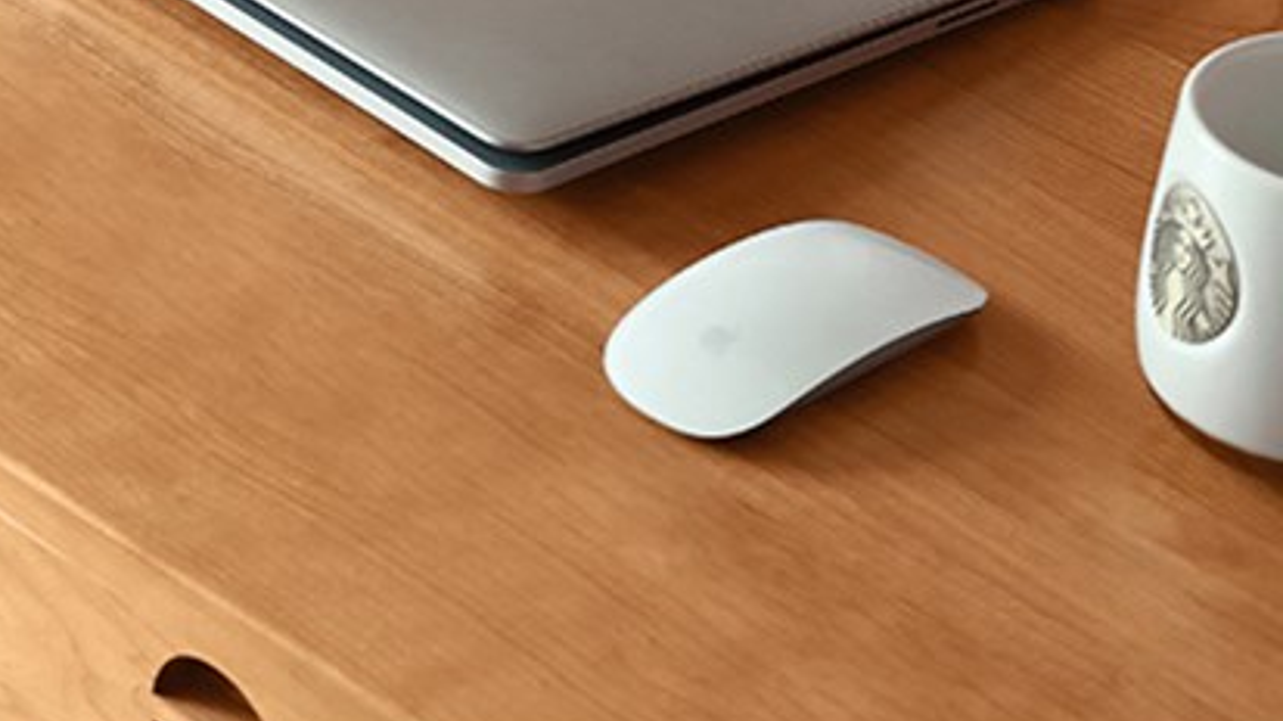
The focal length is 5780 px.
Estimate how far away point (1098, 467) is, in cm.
153.1
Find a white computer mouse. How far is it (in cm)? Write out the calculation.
Position in the image: (778, 324)
Edges: (610, 377), (958, 268)
Apparent span = √((958 − 610)² + (377 − 268)²) = 365 px
Physical span ≈ 9.8 cm
Distance = focal length × physical span / apparent span = 5780 × 9.8 / 365 = 155.2 cm
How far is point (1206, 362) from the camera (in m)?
1.526
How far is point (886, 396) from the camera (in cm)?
155.4
